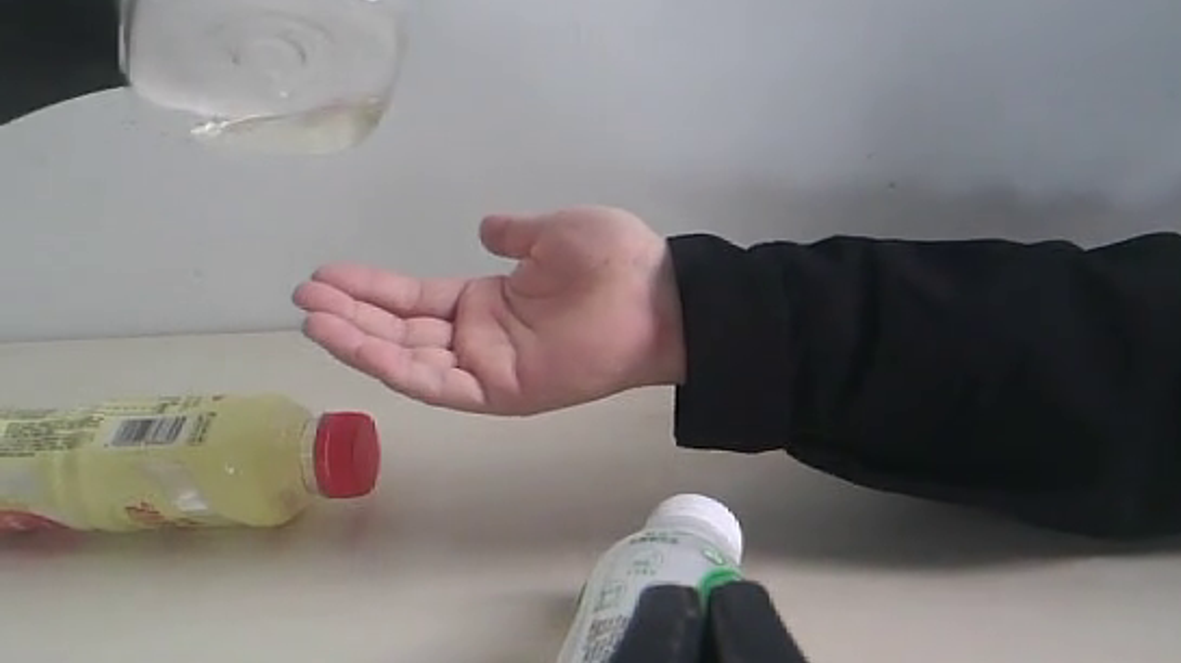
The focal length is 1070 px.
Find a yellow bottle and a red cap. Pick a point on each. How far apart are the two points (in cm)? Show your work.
Yellow bottle: pixel (170, 460), depth ~ 47.7 cm
Red cap: pixel (349, 440), depth ~ 49.6 cm
Offset in the image plane ~ 7.3 cm
Depth offset = 49.6 - 47.7 = 1.9 cm
Total distance = sqrt(offset in the image plane**2 + depth offset**2) = sqrt(7.3**2 + 1.9**2) = 7.5 cm
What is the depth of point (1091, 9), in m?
0.61
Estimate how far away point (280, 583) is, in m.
0.48
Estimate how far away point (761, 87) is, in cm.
63.5
